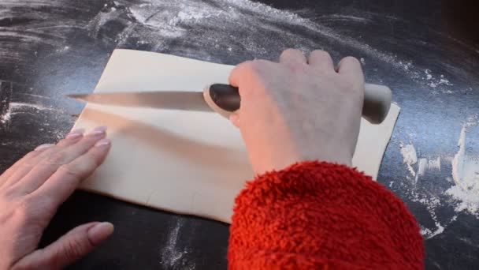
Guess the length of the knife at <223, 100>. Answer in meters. 0.236 m.
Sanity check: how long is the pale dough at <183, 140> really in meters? 0.244 m.
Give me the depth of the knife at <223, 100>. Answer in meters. 0.461 m.
